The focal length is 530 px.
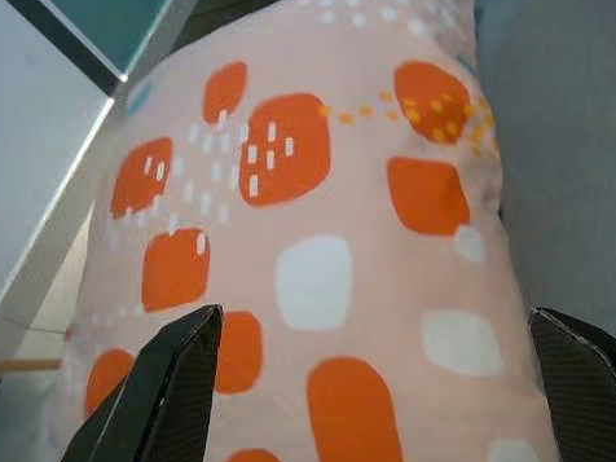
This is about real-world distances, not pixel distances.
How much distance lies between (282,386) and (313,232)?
0.086m

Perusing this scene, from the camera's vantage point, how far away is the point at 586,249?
34.7 centimetres

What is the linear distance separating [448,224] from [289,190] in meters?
0.096

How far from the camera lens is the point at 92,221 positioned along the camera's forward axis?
41.9cm

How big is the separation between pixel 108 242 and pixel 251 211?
0.124m

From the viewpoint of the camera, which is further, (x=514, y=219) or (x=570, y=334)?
(x=514, y=219)

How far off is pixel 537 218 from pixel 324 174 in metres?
0.170

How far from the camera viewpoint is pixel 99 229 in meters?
0.397

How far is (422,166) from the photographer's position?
31.2 centimetres

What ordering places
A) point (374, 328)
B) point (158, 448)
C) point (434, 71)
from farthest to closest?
1. point (434, 71)
2. point (374, 328)
3. point (158, 448)

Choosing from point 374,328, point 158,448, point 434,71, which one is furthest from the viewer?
point 434,71

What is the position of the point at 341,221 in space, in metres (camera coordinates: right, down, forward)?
(0.019, -0.005, 0.295)

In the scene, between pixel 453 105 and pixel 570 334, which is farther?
pixel 453 105

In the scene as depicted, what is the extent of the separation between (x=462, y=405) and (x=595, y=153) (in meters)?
0.255

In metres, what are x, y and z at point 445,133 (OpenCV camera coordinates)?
(0.089, -0.062, 0.334)

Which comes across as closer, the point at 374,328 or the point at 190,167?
the point at 374,328

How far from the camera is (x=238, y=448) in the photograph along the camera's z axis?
0.268 meters

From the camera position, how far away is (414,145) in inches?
12.67

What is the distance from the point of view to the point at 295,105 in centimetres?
35.1

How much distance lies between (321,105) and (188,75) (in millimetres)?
142

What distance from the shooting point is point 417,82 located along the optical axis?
0.352 m

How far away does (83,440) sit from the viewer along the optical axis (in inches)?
2.86

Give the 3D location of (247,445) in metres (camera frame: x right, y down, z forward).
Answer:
(-0.031, 0.110, 0.266)
